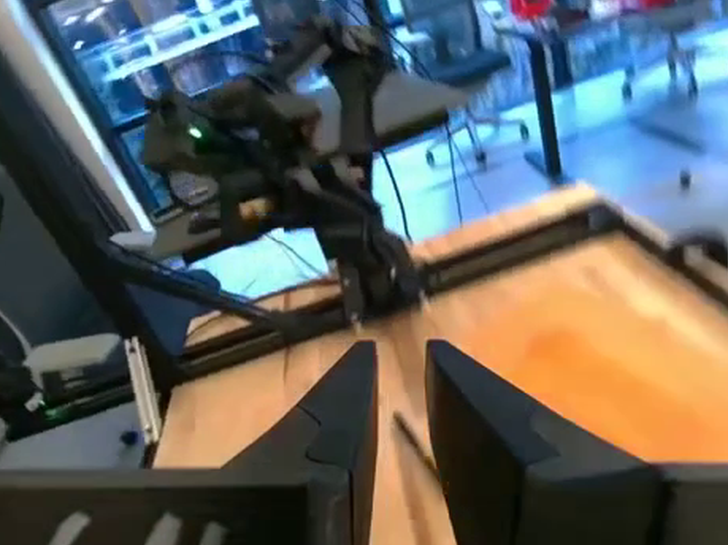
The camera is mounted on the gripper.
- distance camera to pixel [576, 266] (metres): 0.73
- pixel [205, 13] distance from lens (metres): 3.22
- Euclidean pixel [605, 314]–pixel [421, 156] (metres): 3.05
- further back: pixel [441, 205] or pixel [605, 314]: pixel [441, 205]
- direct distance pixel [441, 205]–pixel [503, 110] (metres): 0.97
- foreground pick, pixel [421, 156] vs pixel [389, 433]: pixel [389, 433]
